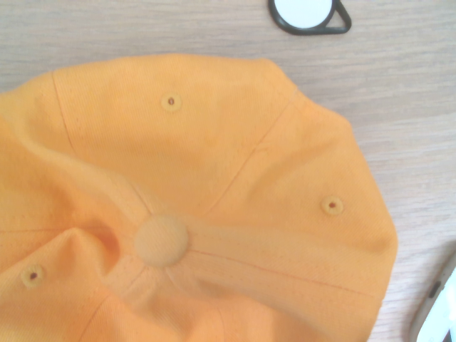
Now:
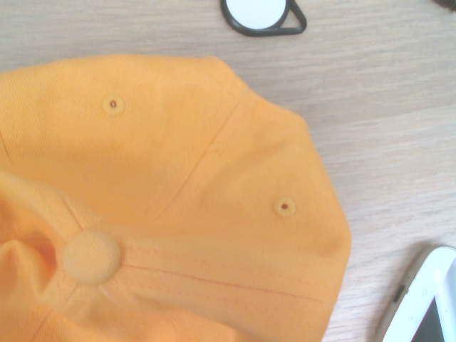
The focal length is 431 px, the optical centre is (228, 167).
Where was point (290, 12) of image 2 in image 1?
[335, 12]
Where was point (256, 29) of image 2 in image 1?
[302, 28]
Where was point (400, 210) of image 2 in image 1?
[437, 209]
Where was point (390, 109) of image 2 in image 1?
[431, 109]
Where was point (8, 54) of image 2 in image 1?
[64, 47]
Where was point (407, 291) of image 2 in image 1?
[443, 288]
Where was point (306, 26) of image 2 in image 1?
[350, 26]
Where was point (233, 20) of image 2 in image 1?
[280, 19]
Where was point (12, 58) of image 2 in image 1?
[68, 52]
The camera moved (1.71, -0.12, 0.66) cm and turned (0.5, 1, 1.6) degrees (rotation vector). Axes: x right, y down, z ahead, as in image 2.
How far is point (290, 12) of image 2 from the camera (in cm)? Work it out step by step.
In image 1: (335, 12)
Lens distortion: small
With the camera's turn undone = (335, 12) rotated by (-0.5, -1, -1.6) degrees = (322, 14)
Shift in x = 322 − 290 = 32 px
Pixels from centre = 322 − 228 = 94 px
Depth = (focal length × move right − pixels from centre × move ahead) / shift = (431 × 1.71 − 94 × 0.66) / 32 = (737.01 − 62.04) / 32 = 674.97 / 32 = 21.1 cm
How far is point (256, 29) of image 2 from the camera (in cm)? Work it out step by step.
In image 1: (302, 28)
Lens distortion: small
With the camera's turn undone = (302, 28) rotated by (-0.5, -1, -1.6) degrees = (290, 31)
Shift in x = 290 − 256 = 34 px
Pixels from centre = 290 − 228 = 62 px
Depth = (focal length × move right − pixels from centre × move ahead) / shift = (431 × 1.71 − 62 × 0.66) / 34 = (737.01 − 40.92) / 34 = 696.09 / 34 = 20.5 cm
